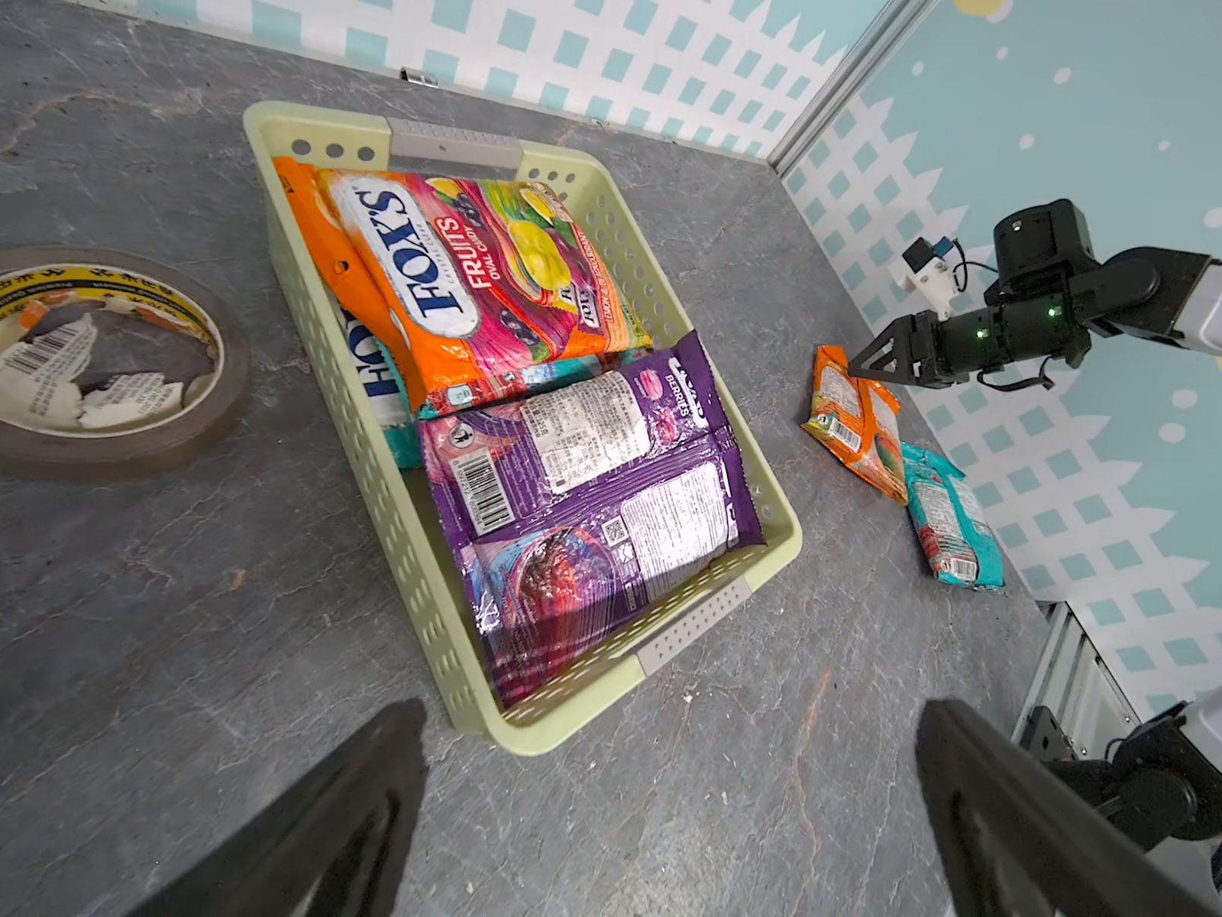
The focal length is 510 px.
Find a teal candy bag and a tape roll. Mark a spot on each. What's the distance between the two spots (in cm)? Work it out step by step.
Teal candy bag: at (945, 510), depth ≈ 56.2 cm
Tape roll: at (166, 444), depth ≈ 21.6 cm
Offset across the image ≈ 52.2 cm
Depth offset = 56.2 - 21.6 = 34.6 cm
Distance = √(offset across the image² + depth offset²) = √(52.2² + 34.6²) = 62.6 cm
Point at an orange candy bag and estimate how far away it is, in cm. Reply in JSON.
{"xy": [854, 409], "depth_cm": 54.6}
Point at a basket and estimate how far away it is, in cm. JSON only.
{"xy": [330, 138], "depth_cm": 25.7}
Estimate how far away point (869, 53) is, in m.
0.71
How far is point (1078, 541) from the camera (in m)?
0.66
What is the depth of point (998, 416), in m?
0.70
